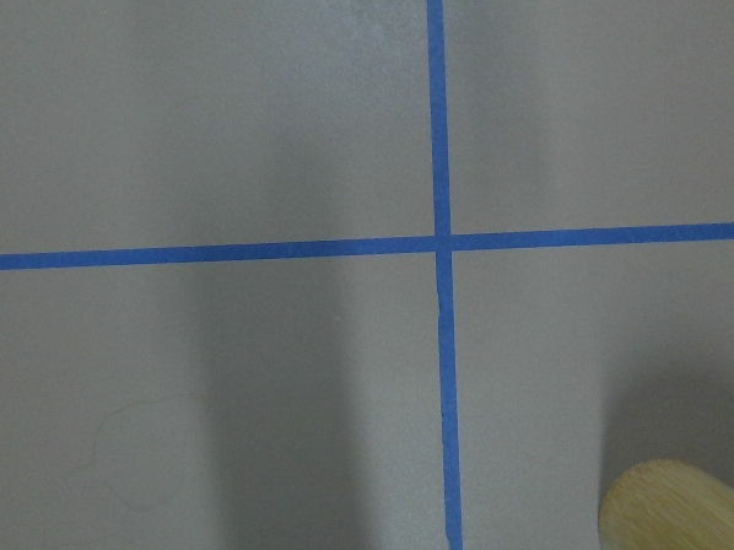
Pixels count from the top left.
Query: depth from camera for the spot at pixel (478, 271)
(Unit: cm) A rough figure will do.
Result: 34 centimetres from the camera.
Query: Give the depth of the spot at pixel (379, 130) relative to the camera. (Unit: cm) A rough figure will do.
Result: The camera is 35 centimetres from the spot at pixel (379, 130).
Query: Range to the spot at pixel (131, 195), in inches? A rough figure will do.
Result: Around 14 inches.
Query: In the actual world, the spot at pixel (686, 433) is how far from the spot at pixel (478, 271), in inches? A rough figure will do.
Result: Close to 6 inches.
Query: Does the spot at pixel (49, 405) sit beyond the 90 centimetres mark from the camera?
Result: No.
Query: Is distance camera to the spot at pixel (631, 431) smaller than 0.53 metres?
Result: Yes.
